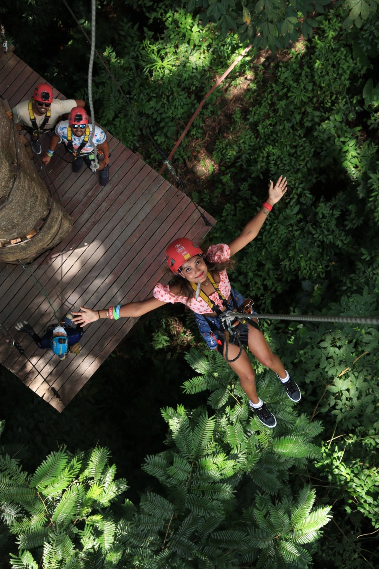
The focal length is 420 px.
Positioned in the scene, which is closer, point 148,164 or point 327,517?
point 327,517

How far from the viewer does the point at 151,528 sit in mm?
3547

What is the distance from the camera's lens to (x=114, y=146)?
562 cm

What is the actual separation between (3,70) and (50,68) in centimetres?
158

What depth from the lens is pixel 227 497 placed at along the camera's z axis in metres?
3.73

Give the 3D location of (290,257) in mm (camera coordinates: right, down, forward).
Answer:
(1566, -416, 6527)

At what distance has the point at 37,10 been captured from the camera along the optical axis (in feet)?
22.3

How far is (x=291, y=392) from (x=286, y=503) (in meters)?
1.15

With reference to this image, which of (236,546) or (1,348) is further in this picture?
(1,348)

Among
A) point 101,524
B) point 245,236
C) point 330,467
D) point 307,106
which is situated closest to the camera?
point 101,524

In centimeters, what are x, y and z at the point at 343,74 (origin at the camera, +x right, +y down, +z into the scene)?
(240, -326, 659)

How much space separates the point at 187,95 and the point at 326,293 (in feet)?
13.0

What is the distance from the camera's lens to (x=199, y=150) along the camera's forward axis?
23.2 ft

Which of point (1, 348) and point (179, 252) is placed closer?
point (179, 252)

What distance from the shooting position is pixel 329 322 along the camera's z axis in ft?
17.3

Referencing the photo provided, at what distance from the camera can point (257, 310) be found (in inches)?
267

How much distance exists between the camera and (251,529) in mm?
3795

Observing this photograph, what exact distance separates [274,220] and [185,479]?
13.3 ft

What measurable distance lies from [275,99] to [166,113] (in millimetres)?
1745

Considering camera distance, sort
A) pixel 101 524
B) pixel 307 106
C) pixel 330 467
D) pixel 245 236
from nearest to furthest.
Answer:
pixel 101 524 < pixel 245 236 < pixel 330 467 < pixel 307 106

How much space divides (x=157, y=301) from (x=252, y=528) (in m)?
2.24

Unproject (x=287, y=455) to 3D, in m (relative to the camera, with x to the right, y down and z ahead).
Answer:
(0.96, 1.67, 4.10)

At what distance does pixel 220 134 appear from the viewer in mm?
6996
